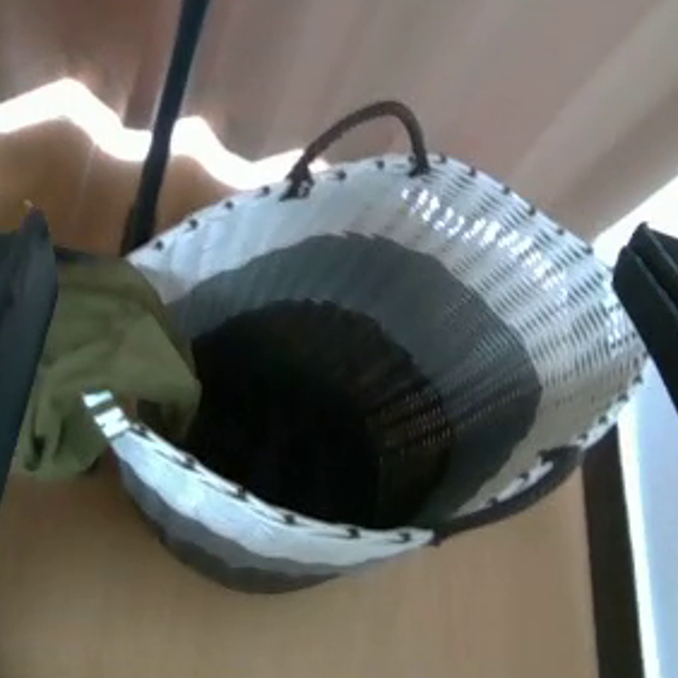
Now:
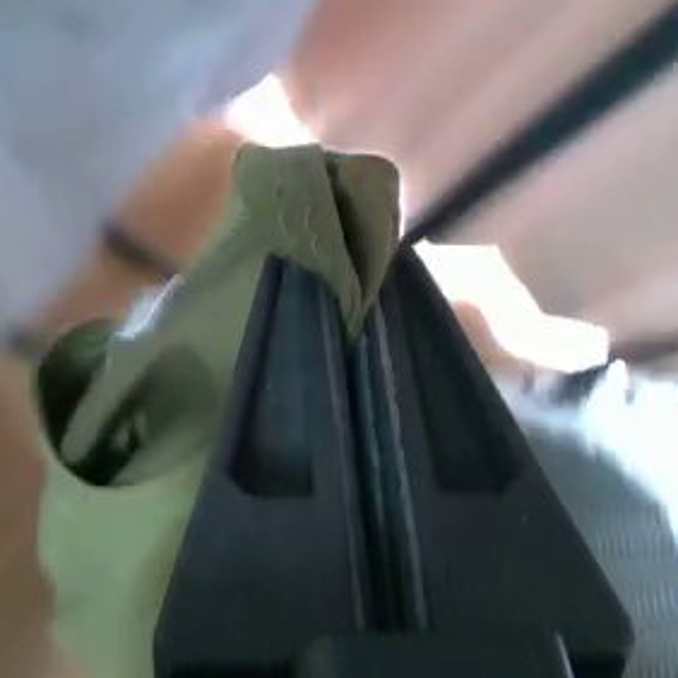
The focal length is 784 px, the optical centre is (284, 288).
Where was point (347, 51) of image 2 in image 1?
[111, 27]
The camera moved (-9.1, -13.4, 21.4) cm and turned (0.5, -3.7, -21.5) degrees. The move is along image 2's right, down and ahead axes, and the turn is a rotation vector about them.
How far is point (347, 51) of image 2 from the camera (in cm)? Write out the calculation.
Match in image 1: (111, 27)
Lens distortion: small
Without the rotation = (111, 27) rotated by (-0.5, 3.7, 21.5) degrees = (267, 1)
Disparity in x = 267 − 347 = -80 px
Pixels from centre = 267 − 284 = -17 px
Depth = (focal length × move right − pixels from centre × move ahead) / disparity = (784 × (-9.1) − (-17) × 21.4) / (-80) = (-7134.4 − (-363.8)) / (-80) = -6770.6 / (-80) = 84.6 cm
